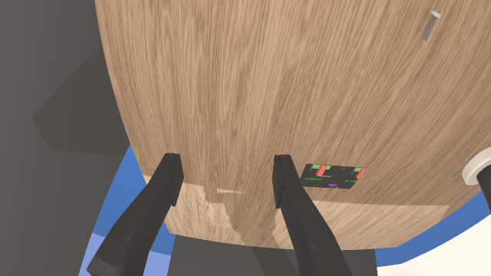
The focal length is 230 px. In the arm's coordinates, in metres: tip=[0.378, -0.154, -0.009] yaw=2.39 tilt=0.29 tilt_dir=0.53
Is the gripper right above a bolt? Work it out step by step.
Bolt: pixel (430, 24)
Where the gripper would land: (241, 85)
Error right in the picture ≈ 0.154 m
Error up in the picture ≈ 0.087 m
Picture right, in the arm's axes = (cos(yaw), sin(yaw)) = (cos(2.39), sin(2.39)) = (-0.731, 0.683)
Picture up, in the arm's axes = (-sin(yaw), cos(yaw)) = (-0.683, -0.731)
Move = error right × picture right + error up × picture up = 0.154 × (-0.731, 0.683) + 0.087 × (-0.683, -0.731) = (-0.172, 0.042) m
New position = tip + move = (0.378, -0.154) + (-0.172, 0.042) = (0.206, -0.112) m
Length of the move = √((-0.172)² + 0.042²) = 0.177 m
Lined up (within 0.02 m)? 0.177 ≥ 0.02, so no
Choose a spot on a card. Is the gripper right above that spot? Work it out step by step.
Card: pixel (330, 175)
Where the gripper would land: (241, 85)
Error right in the picture ≈ 0.120 m
Error up in the picture ≈ -0.131 m
Picture right, in the arm's axes = (cos(yaw), sin(yaw)) = (cos(2.39), sin(2.39)) = (-0.731, 0.683)
Picture up, in the arm's axes = (-sin(yaw), cos(yaw)) = (-0.683, -0.731)
Move = error right × picture right + error up × picture up = 0.120 × (-0.731, 0.683) + (-0.131) × (-0.683, -0.731) = (0.002, 0.178) m
New position = tip + move = (0.378, -0.154) + (0.002, 0.178) = (0.380, 0.024) m
Length of the move = √(0.002² + 0.178²) = 0.178 m
Lined up (within 0.02 m)? 0.178 ≥ 0.02, so no
